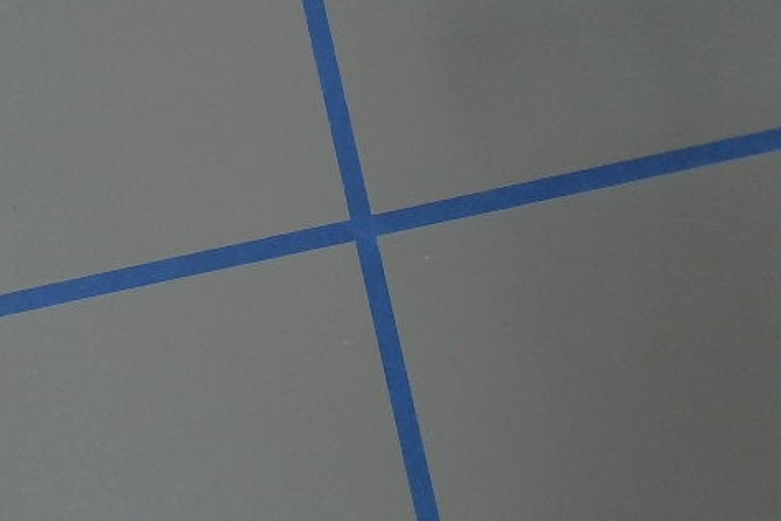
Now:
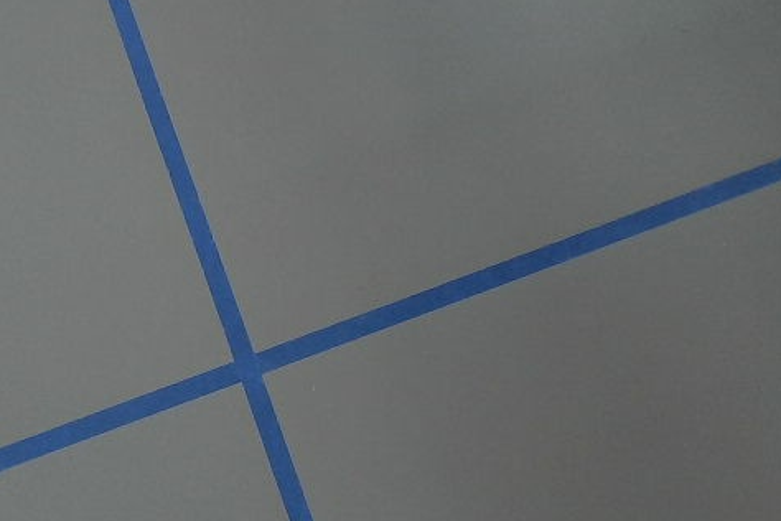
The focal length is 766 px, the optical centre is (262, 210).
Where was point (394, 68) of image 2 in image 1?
out of view
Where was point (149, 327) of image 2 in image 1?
[268, 174]
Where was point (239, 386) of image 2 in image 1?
[352, 244]
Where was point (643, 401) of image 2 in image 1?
[753, 314]
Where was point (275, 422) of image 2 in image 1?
[384, 285]
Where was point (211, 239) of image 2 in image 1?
[342, 94]
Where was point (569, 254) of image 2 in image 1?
[706, 160]
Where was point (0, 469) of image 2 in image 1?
[105, 292]
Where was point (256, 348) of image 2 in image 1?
[374, 210]
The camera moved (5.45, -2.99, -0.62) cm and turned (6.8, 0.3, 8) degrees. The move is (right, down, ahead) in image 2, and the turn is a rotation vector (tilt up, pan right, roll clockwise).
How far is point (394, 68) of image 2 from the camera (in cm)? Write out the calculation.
Same point in image 1: out of view, so can't triangulate
Depth: about 37.6 cm
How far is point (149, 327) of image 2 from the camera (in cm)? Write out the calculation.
Same point in image 1: (268, 174)
Lens distortion: small
With the camera's turn undone = (268, 174) rotated by (-6.8, -0.3, -8) degrees = (265, 265)
Shift in x = 265 - 149 = 116 px
Pixels from centre = 265 - 262 = 3 px
Depth = (focal length * move right - pixels from centre * move ahead) / shift = (766 * 5.45 - 3 * (-0.62)) / 116 = (4174.7 - (-1.86)) / 116 = 4176.56 / 116 = 36.0 cm
